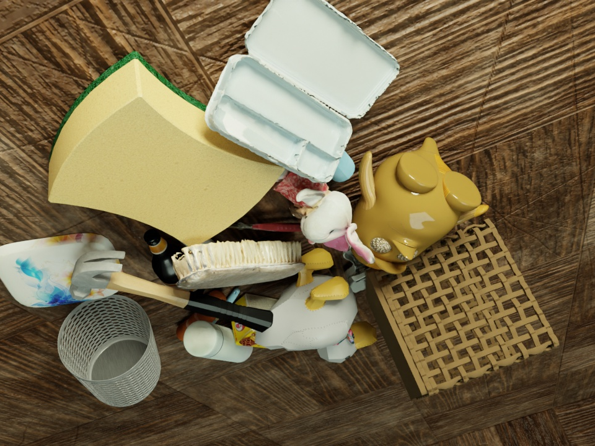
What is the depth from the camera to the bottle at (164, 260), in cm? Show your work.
Edge pixels: (164, 232), (164, 283)
Real span parallel to the image plane ≈ 8.3 cm
Span in the image = 283 - 232 = 51 px
Focal length ≈ 570 px
Depth = focal length × real span / span in the image = 570 × 8.3 / 51 = 92.8 cm
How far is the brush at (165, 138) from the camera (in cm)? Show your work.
Edge pixels: (74, 102), (229, 226)
Real span parallel to the image plane ≈ 25.0 cm
Span in the image = √((229 - 74)² + (226 - 102)²) = 198 px
Depth = focal length × real span / span in the image = 570 × 25.0 / 198 = 72.0 cm
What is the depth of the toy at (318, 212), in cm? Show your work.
Edge pixels: (285, 175), (374, 262)
Real span parallel to the image plane ≈ 17.6 cm
Span in the image = √((374 - 285)² + (262 - 175)²) = 124 px
Depth = focal length × real span / span in the image = 570 × 17.6 / 124 = 80.9 cm
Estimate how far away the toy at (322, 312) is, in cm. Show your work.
Edge pixels: (312, 249), (368, 345)
Real span parallel to the image plane ≈ 20.8 cm
Span in the image = √((368 - 312)² + (345 - 249)²) = 111 px
Depth = focal length × real span / span in the image = 570 × 20.8 / 111 = 106.8 cm
